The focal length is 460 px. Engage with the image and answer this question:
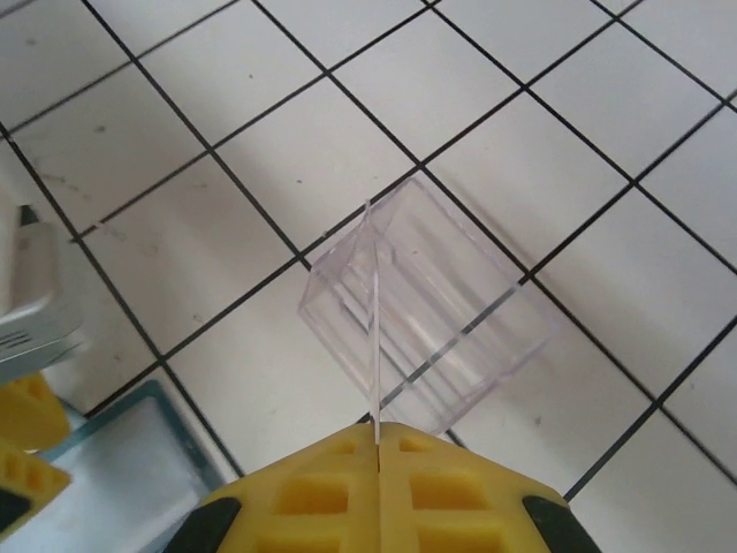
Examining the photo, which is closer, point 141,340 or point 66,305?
point 66,305

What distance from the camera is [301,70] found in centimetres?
32.5

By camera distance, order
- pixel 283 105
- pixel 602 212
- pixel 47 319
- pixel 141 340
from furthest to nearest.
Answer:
pixel 283 105 → pixel 602 212 → pixel 141 340 → pixel 47 319

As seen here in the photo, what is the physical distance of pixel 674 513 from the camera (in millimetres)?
237

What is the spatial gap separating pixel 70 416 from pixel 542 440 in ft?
0.85

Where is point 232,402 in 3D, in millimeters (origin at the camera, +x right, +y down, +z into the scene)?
(-76, 68, 254)

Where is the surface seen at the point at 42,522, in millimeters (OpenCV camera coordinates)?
(-162, 120, 224)

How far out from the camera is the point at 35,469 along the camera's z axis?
6.89 inches

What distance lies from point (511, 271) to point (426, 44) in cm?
18.3

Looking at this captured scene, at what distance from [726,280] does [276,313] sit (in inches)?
10.82

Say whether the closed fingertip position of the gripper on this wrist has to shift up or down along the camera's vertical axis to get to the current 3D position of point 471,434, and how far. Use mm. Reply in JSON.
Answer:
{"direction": "down", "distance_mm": 50}

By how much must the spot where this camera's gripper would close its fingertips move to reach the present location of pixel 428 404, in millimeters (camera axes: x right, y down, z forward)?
(32, 34, 160)

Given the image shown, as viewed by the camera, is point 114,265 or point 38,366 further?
point 114,265

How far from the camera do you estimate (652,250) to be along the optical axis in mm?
283

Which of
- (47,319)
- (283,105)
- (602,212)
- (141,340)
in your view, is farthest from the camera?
(283,105)

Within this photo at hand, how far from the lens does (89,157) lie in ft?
0.99

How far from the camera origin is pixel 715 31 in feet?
1.11

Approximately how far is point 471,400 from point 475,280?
0.233 ft

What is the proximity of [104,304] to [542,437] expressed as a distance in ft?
0.87

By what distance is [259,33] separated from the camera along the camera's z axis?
1.102 feet

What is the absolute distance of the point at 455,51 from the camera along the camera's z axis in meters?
0.33

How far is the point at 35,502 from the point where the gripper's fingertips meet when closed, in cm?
15.7

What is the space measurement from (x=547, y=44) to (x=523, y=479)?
1.159 ft

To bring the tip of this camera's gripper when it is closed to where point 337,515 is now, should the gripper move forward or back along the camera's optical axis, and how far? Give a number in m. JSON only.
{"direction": "back", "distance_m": 0.034}

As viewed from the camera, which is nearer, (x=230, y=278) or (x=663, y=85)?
(x=230, y=278)

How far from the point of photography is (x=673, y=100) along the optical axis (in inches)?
12.53

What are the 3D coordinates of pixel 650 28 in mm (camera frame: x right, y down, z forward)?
(212, -190, 338)
